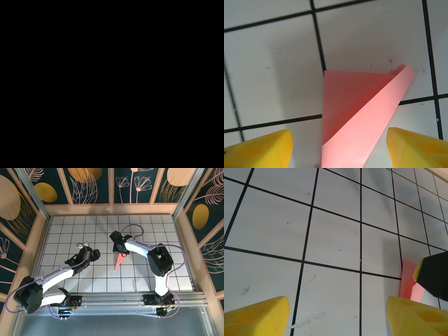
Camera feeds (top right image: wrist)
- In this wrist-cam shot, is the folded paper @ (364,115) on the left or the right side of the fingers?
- Right.
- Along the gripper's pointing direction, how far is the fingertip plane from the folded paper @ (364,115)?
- Approx. 1.3 inches.
